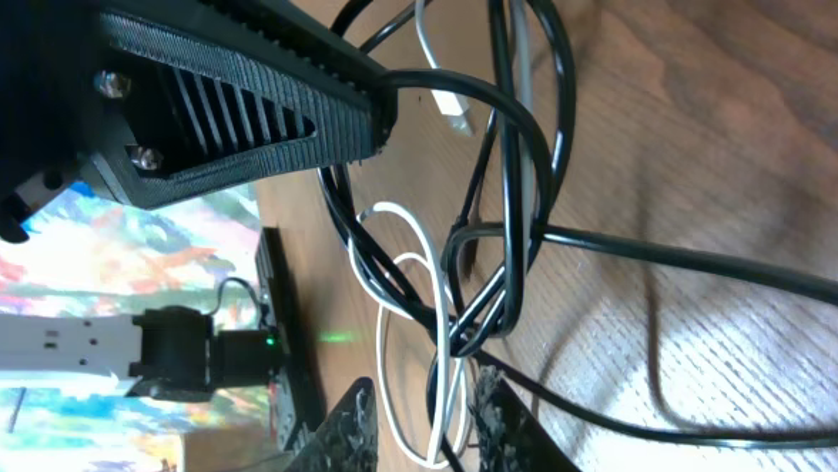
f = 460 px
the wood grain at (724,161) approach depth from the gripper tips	0.081 m.
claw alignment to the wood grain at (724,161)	0.103 m right; 0.036 m up.
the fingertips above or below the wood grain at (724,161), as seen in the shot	Below.
